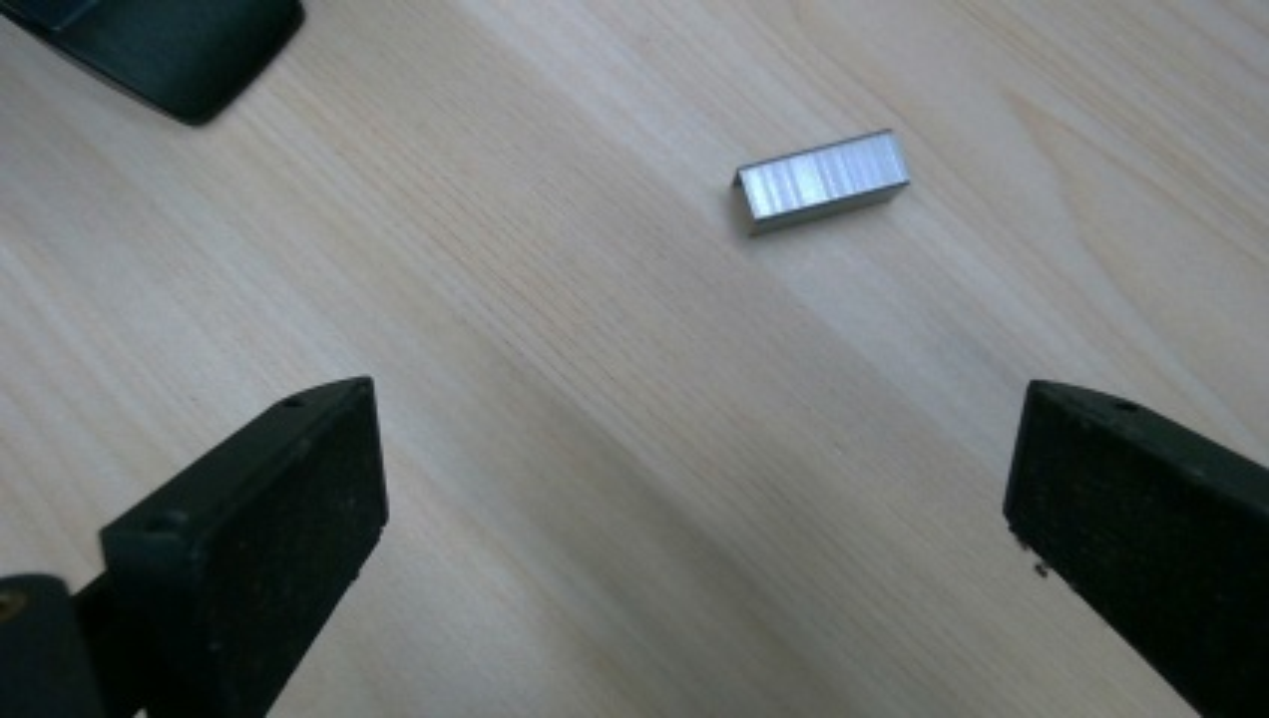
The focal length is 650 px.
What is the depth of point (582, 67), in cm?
14.9
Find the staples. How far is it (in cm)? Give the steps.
Location: (821, 180)
Edges: (748, 200), (901, 161)
Size in the image = √((901 − 748)² + (200 − 161)²) = 158 px
Actual size ≈ 3.3 cm
Distance = focal length × actual size / size in the image = 650 × 3.3 / 158 = 13.6 cm
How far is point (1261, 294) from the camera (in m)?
0.14
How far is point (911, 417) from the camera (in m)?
0.14
